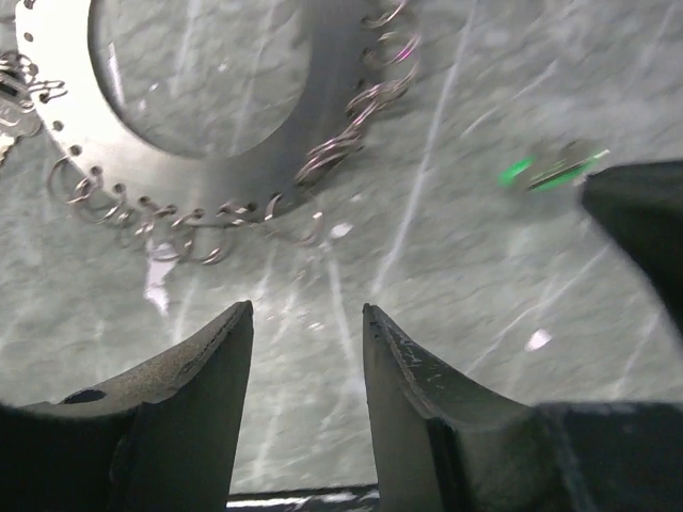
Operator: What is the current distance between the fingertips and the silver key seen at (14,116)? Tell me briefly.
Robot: The silver key seen at (14,116) lies roughly 14.9 cm from the fingertips.
